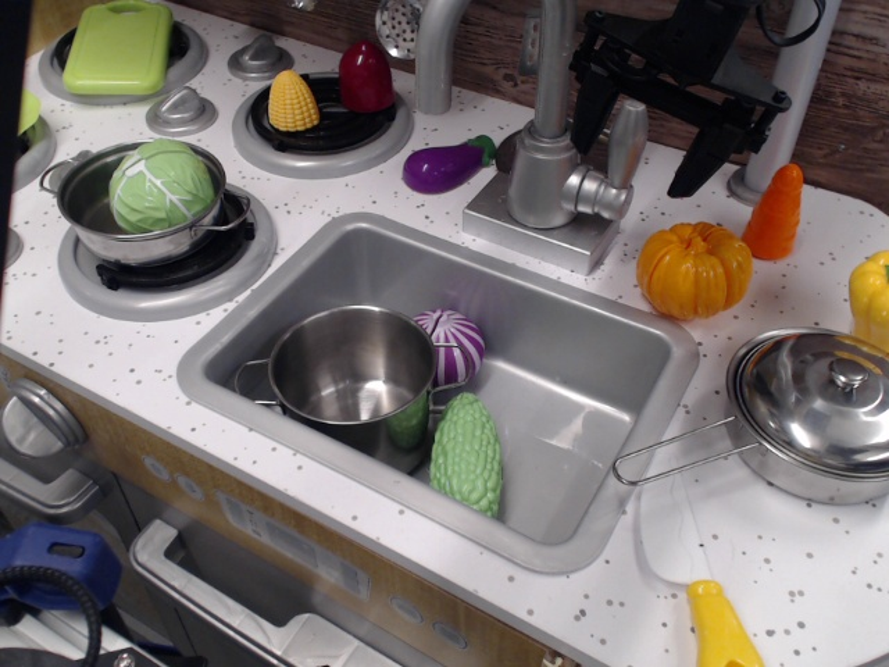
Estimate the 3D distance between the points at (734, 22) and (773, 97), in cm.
4.6
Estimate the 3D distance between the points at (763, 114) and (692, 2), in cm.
6.8
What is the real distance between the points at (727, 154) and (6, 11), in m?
0.348
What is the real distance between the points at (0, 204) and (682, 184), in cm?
35.5
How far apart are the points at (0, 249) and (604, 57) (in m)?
0.326
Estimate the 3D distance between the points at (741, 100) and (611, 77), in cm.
6.2
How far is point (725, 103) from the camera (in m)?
0.410
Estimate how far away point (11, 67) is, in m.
0.126
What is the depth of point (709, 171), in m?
0.416
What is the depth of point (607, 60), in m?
0.404
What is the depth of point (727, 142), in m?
0.400
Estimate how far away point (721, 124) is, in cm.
40.0
